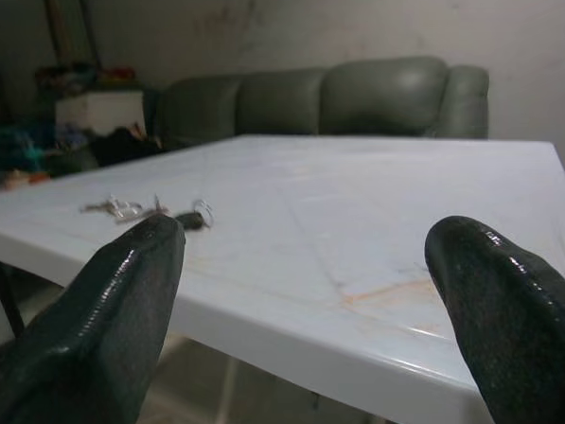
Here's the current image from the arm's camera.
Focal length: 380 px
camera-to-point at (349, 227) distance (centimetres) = 39.5
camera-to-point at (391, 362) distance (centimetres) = 20.5
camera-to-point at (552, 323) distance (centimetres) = 6.1
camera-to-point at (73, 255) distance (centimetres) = 36.2
